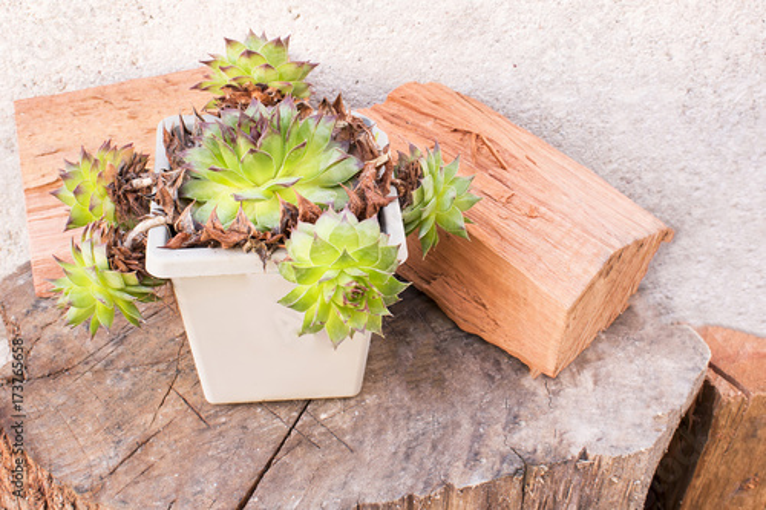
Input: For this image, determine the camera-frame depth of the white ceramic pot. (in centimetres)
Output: roughly 50.2cm
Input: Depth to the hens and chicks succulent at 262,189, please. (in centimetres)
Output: roughly 47.4cm
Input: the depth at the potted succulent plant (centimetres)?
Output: roughly 47.1cm
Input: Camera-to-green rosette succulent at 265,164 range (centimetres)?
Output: roughly 47.0cm
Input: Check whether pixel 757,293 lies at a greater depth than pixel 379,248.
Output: yes
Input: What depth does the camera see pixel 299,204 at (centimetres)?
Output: roughly 46.8cm
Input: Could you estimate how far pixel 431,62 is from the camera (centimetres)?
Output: roughly 65.8cm
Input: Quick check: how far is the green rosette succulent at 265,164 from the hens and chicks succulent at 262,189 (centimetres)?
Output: roughly 1.1cm
